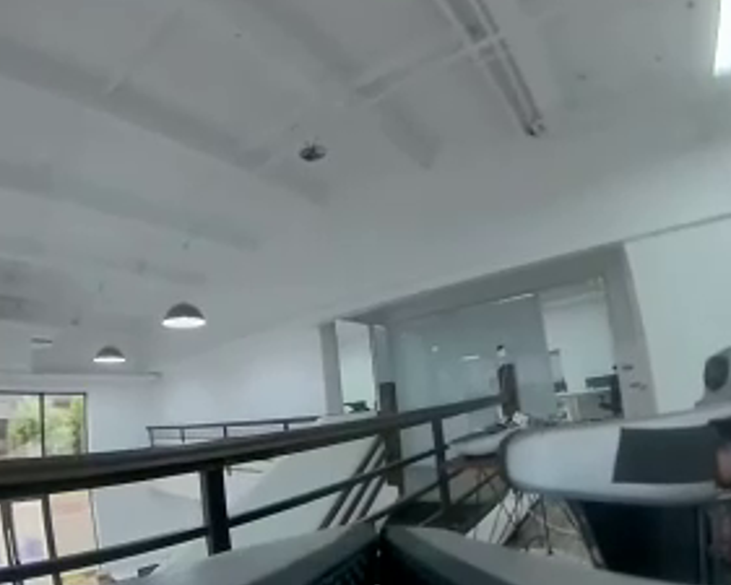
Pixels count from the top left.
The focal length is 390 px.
Query: How far is the spot at pixel (x=425, y=310) beyond the spot at pixel (x=183, y=464) as seen from the camera? Give it in metres.
Result: 5.15 meters more distance.
Query: Checking: how far is the spot at pixel (x=539, y=370) from my camera right now? Give it in metres.
Result: Approximately 5.20 meters.
Query: Distance of the spot at pixel (x=225, y=232) from the lens? Give it in metres.
Result: It's roughly 5.63 meters from the lens.
